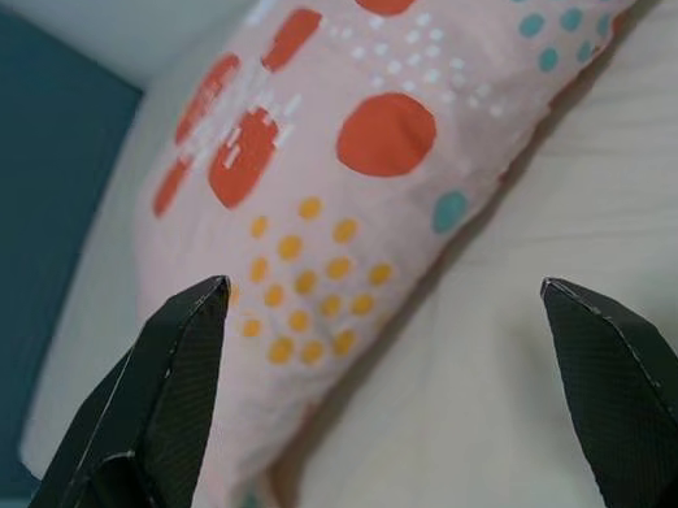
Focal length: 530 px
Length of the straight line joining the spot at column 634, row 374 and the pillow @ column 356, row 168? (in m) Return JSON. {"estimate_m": 0.268}
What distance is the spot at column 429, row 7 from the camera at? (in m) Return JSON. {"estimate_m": 0.345}
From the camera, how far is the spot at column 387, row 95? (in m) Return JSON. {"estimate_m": 0.337}
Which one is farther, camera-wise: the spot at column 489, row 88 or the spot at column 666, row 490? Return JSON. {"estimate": "spot at column 489, row 88"}
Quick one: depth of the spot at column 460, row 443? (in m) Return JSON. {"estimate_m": 0.331}
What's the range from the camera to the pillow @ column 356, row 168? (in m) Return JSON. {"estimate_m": 0.335}
